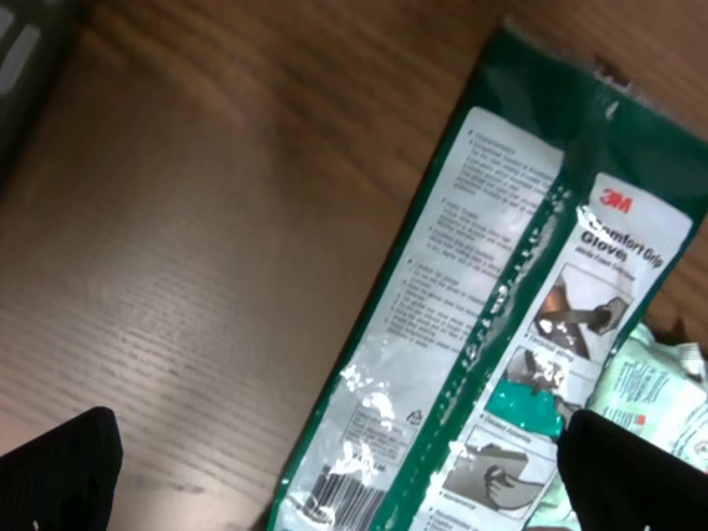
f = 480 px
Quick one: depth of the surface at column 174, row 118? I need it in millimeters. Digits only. 219
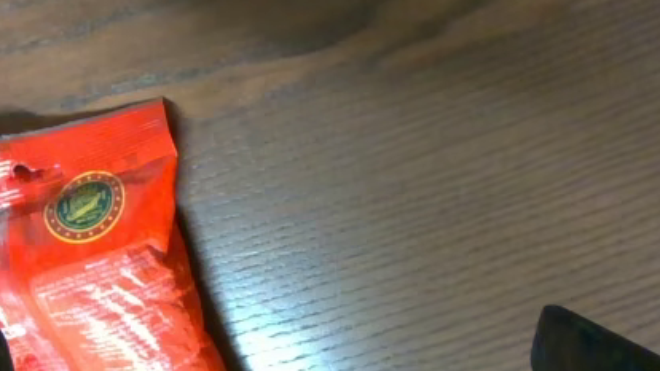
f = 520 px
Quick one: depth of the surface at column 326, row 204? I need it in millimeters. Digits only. 208
